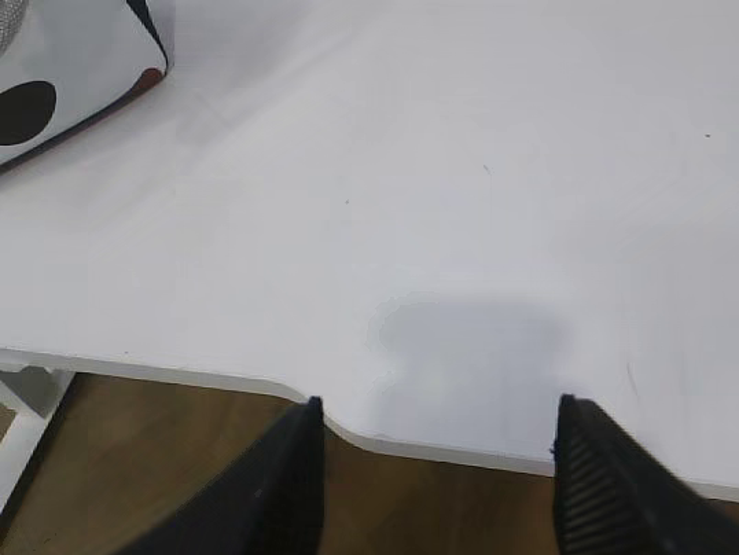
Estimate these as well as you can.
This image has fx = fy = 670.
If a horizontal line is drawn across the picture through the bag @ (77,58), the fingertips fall below it.
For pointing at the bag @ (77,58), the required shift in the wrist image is up.
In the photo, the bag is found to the left of the gripper.
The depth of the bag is 426 mm.
